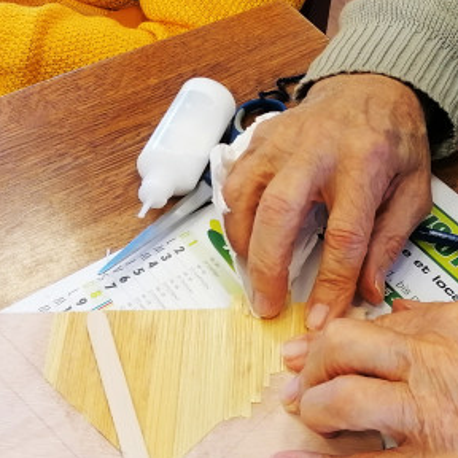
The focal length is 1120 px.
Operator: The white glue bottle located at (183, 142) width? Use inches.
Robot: Approximately 1.3 inches
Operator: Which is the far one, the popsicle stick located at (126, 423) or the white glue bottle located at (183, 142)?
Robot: The white glue bottle
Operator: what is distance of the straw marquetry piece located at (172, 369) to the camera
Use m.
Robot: Approximately 0.548 meters
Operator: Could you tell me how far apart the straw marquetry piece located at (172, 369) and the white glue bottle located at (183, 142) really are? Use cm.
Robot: Approximately 15.0 centimeters
